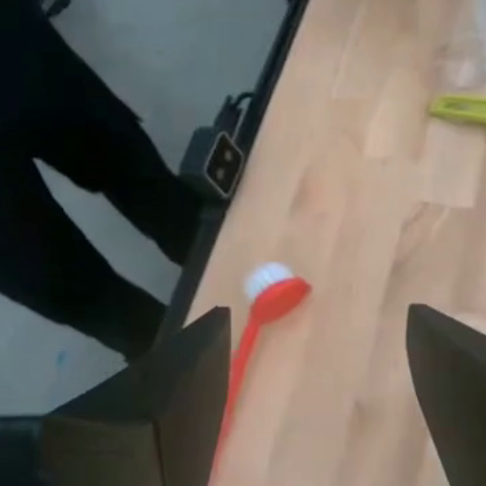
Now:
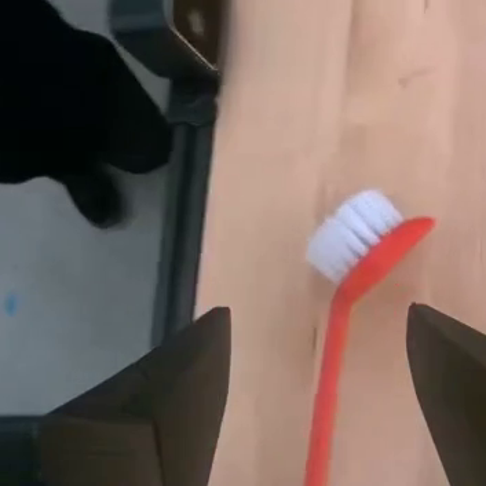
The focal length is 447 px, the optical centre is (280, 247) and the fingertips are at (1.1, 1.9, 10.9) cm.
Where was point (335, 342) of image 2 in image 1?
[246, 344]
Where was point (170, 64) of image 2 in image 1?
[203, 191]
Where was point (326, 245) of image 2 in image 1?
[251, 282]
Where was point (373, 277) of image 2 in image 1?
[276, 310]
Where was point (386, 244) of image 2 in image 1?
[280, 289]
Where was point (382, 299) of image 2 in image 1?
[282, 326]
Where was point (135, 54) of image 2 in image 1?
[188, 183]
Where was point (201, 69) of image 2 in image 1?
[220, 195]
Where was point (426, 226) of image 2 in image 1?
[306, 287]
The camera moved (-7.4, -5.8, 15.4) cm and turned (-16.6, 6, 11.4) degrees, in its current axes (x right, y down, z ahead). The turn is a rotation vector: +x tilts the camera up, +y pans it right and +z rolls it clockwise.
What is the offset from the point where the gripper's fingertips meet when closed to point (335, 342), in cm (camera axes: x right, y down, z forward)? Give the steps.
Same point in image 1: (246, 344)
Lens distortion: small
Without the rotation = (246, 344) rotated by (16.6, -6, -11.4) degrees = (207, 223)
Parallax in x = 207 - 335 = -128 px
Pixels from centre = 207 - 280 = -73 px
Depth = (focal length × move right - pixels from centre × move ahead) / parallax = (447 × (-7.4) - (-73) × 15.4) / (-128) = (-3307.8 - (-1124.2)) / (-128) = -2183.6 / (-128) = 17.1 cm
Right of the camera = (x - centre x) × depth / focal length = (335 - 280) × 17.1 / 447 = 2.1 cm
Down from the camera = (y - centre y) × depth / focal length = (342 - 247) × 17.1 / 447 = 3.6 cm
Offset = (right, down, depth) - fingertips = (2.1, 3.6, 17.1) - (1.1, 1.9, 10.9) = (1.0, 1.7, 6.2) cm
Would closing now pinch that exact spot? no
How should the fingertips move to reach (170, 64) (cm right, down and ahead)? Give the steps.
Same point in image 1: (203, 191)
Lens distortion: small
Without the rotation = (203, 191) rotated by (16.6, -6, -11.4) degrees = (121, 72)
Parallax in x = 121 - 170 = -49 px
Pixels from centre = 121 - 280 = -159 px
Depth = (focal length × move right - pixels from centre × move ahead) / parallax = (447 × (-7.4) - (-159) × 15.4) / (-49) = (-3307.8 - (-2448.6)) / (-49) = -859.2 / (-49) = 17.5 cm
Right of the camera = (x - centre x) × depth / focal length = (170 - 280) × 17.5 / 447 = -4.3 cm
Down from the camera = (y - centre y) × depth / focal length = (64 - 247) × 17.5 / 447 = -7.2 cm
Offset = (right, down, depth) - fingertips = (-4.3, -7.2, 17.5) - (1.1, 1.9, 10.9) = (-5.4, -9.1, 6.6) cm
Would closing now pinch that exact spot? no
